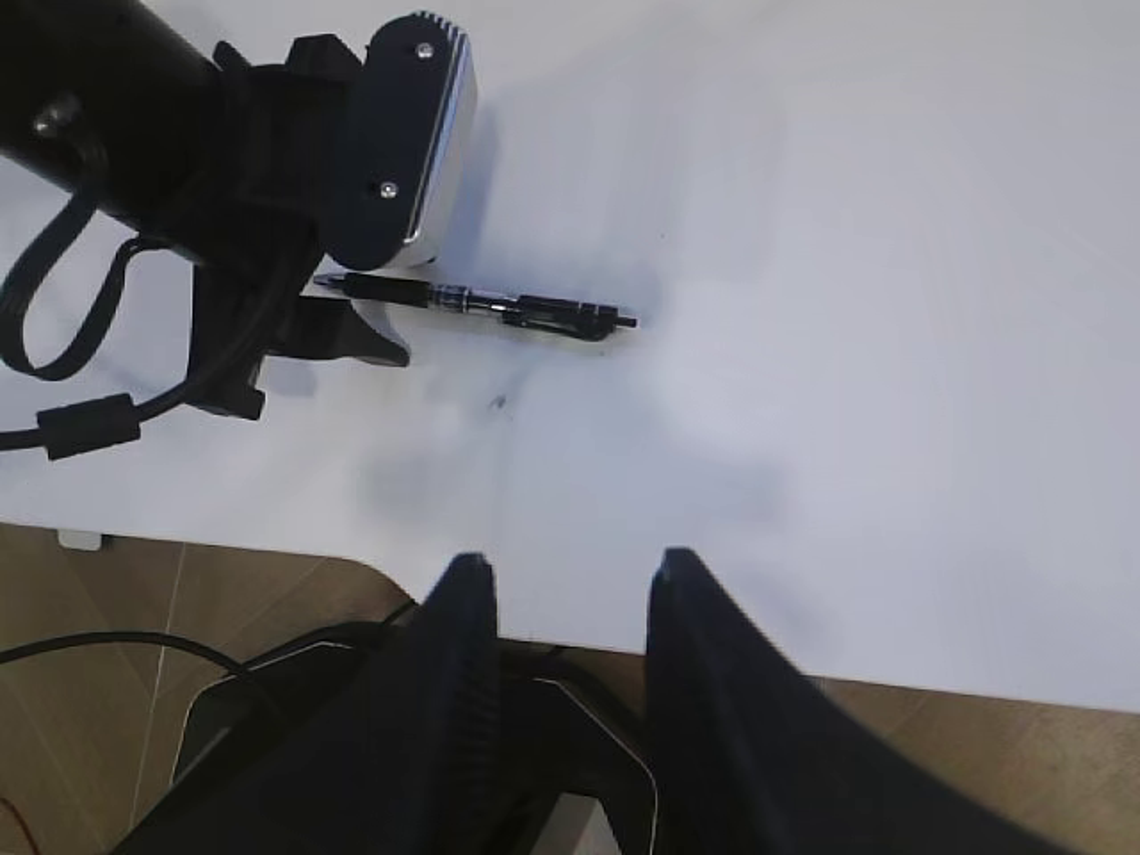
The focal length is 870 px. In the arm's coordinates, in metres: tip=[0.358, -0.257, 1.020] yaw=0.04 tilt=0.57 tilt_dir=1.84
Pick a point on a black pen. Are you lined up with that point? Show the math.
Black pen: at (588, 321)
Spot straight below the gripper: (641, 529)
Error right in the picture ≈ -0.021 m
Error up in the picture ≈ 0.088 m
Picture right, in the arm's axes = (cos(yaw), sin(yaw)) = (cos(0.04), sin(0.04)) = (0.999, 0.040)
Picture up, in the arm's axes = (-sin(yaw), cos(yaw)) = (-0.040, 0.999)
Move = error right × picture right + error up × picture up = -0.021 × (0.999, 0.040) + 0.088 × (-0.040, 0.999) = (-0.024, 0.087) m
Target = tip + move = (0.358, -0.257) + (-0.024, 0.087) = (0.334, -0.170) m
Length of the move = √((-0.024)² + 0.087²) = 0.090 m
Lined up (within 0.02 m)? 0.090 ≥ 0.02, so no
